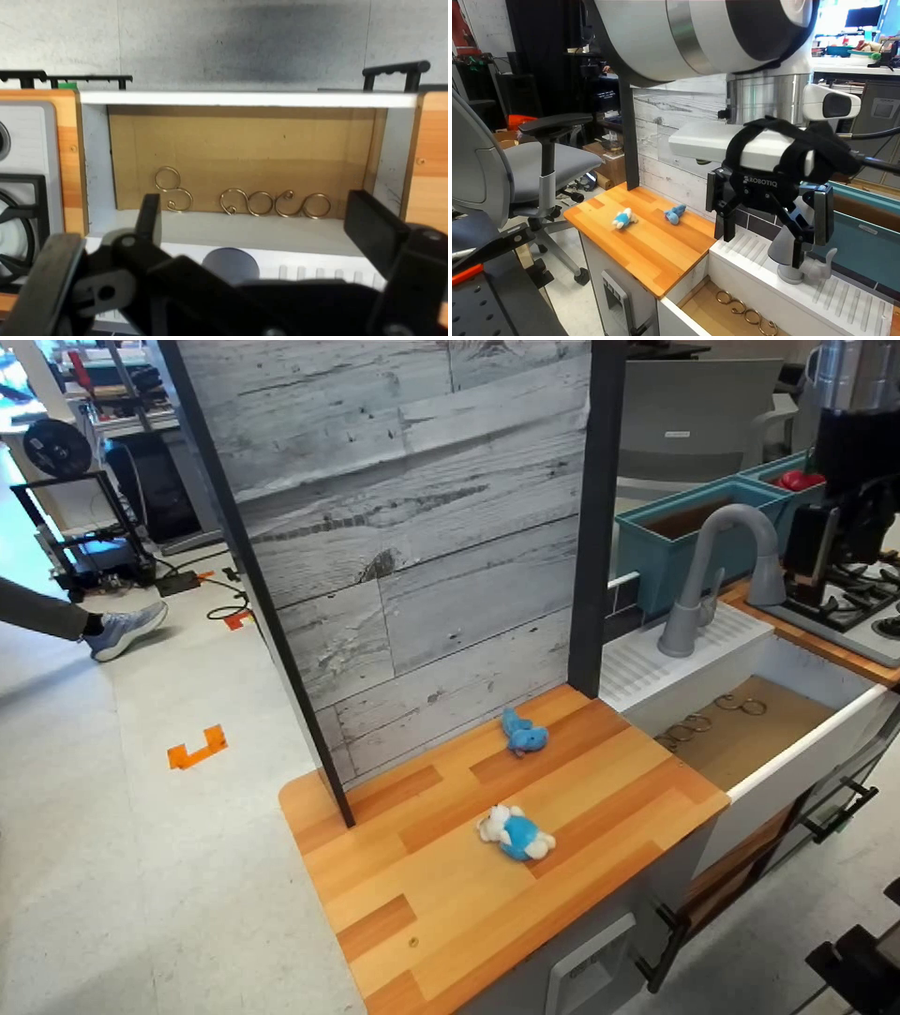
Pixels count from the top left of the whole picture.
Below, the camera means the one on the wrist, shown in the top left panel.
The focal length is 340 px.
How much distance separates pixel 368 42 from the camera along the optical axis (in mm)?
837

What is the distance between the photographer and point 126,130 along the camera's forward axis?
44.8 cm

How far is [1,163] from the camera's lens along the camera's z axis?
1.181 ft

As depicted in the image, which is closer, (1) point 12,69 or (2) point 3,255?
(2) point 3,255

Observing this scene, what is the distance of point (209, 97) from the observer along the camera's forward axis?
346 millimetres

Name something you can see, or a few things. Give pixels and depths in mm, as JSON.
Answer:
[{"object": "spout", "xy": [231, 264], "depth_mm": 372}]

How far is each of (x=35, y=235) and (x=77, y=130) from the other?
0.421 feet

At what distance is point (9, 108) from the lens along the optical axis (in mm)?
344

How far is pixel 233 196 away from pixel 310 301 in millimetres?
371

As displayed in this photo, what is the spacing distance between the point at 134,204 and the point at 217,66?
0.52m

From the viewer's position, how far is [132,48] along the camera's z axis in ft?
2.91

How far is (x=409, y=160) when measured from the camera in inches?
13.39

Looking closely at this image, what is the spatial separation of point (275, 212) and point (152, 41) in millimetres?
624

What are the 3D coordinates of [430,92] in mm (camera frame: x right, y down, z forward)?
(180, -66, 314)

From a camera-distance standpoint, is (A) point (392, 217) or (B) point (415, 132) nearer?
(A) point (392, 217)

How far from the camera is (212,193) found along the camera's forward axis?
46.1 cm

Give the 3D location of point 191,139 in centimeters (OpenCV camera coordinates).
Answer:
(-4.2, -3.6, 44.4)

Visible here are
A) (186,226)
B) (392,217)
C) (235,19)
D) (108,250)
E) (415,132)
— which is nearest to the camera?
(108,250)
